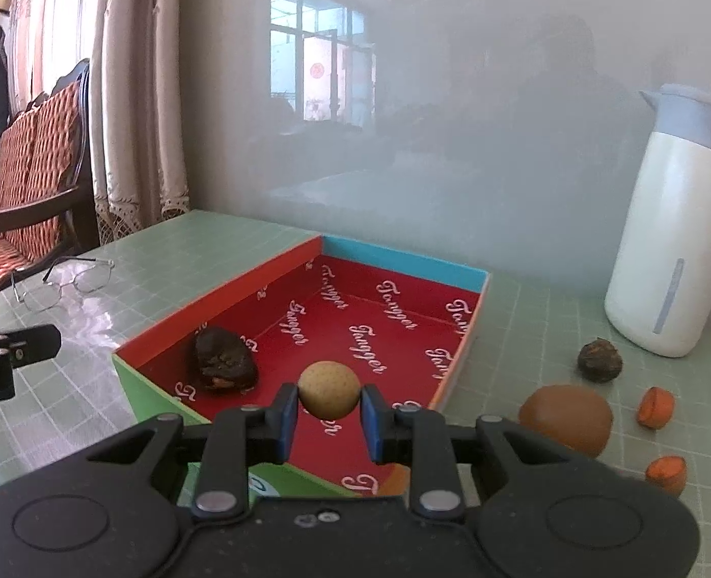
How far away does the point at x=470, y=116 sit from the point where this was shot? The point at x=470, y=116 is at a depth of 44 centimeters.
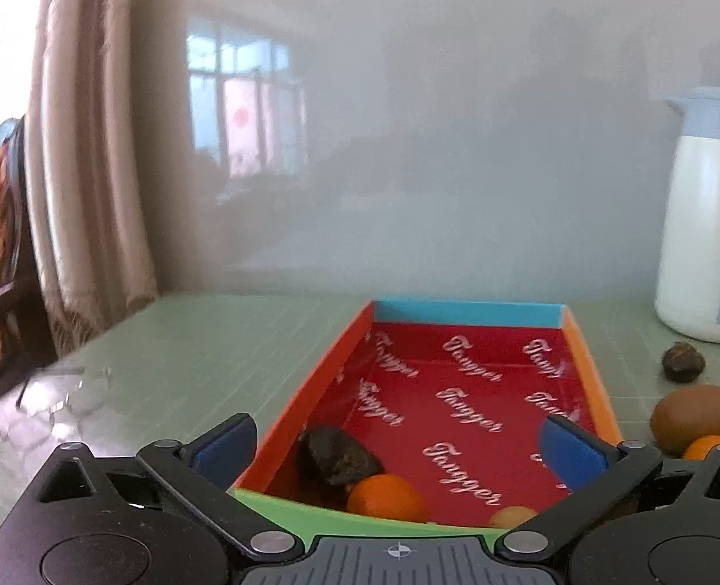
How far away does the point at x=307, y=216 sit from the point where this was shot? The point at x=307, y=216 is at a depth of 59 centimeters.
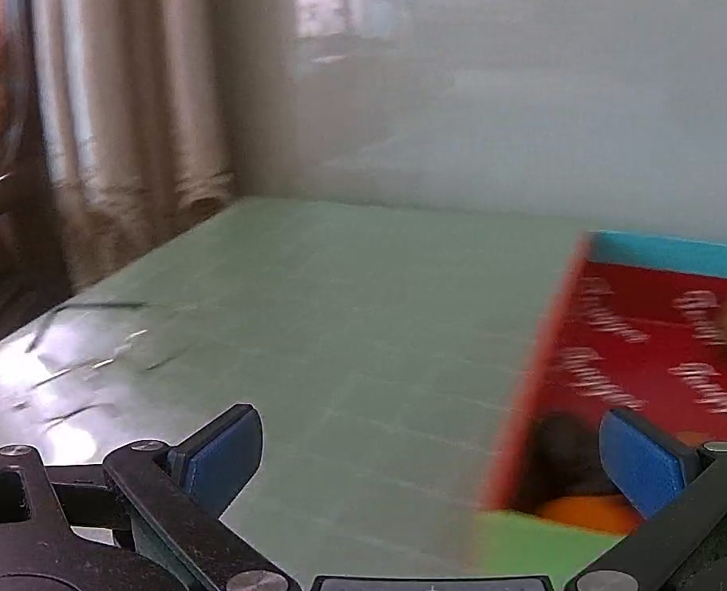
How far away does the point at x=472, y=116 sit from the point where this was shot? The point at x=472, y=116 is at a depth of 55 centimeters.
